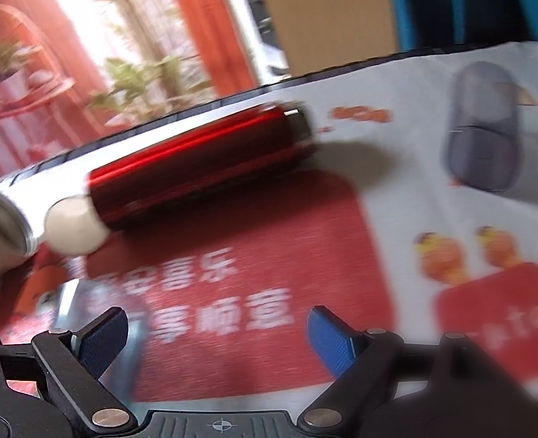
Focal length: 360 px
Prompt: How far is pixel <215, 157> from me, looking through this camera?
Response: I'd say 11.0 in.

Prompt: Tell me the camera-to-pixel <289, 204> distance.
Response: Its depth is about 11.5 in.

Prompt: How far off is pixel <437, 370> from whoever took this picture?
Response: 2.8 in from the camera.

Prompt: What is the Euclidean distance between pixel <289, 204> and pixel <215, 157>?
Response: It's about 2.7 in.

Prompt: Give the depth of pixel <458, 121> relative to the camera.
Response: 9.1 in.

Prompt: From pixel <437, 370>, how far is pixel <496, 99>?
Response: Approximately 9.6 in.

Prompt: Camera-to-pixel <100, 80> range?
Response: Close to 32.3 in.

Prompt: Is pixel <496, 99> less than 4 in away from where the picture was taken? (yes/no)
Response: no

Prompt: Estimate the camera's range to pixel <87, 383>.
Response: I'd estimate 2.5 in.

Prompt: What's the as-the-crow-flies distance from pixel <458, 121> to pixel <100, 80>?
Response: It's about 34.2 in.

